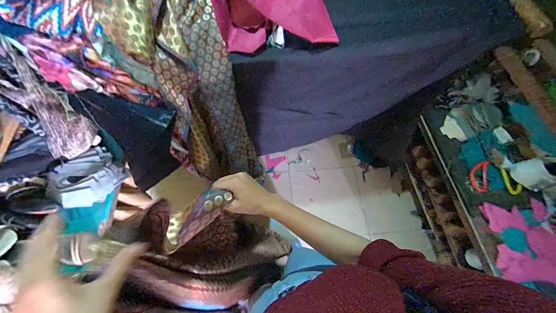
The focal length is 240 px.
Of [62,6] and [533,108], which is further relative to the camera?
[533,108]

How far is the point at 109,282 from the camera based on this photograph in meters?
0.25

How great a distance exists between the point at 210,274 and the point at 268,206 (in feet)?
0.63

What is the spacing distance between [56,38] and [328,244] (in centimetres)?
65.6

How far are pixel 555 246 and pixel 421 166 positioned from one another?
44.5 centimetres

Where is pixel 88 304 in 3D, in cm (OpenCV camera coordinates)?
(-17.9, 14.0, 23.0)

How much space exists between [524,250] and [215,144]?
973 millimetres

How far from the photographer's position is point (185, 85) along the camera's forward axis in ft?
2.10

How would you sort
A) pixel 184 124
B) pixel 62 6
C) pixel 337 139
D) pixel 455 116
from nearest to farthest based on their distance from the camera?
1. pixel 62 6
2. pixel 184 124
3. pixel 455 116
4. pixel 337 139

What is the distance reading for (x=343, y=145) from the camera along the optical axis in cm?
147.8

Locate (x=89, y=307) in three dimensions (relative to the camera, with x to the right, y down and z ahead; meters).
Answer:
(-0.178, 0.143, 0.230)

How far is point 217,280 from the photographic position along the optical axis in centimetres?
51.4

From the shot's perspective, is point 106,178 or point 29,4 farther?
point 106,178

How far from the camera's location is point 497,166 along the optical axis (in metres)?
0.78

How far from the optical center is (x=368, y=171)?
141.0 cm

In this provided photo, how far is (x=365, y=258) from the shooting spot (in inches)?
15.73

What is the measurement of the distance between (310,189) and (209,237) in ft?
2.95

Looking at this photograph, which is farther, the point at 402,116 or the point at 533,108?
the point at 402,116

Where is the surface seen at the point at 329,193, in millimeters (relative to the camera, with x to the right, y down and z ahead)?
(294, 210, 1381)

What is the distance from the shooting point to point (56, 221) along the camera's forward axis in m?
0.25

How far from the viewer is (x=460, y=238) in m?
0.84

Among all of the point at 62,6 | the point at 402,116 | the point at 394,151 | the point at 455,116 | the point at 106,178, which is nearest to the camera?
the point at 62,6

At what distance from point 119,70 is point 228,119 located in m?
0.30
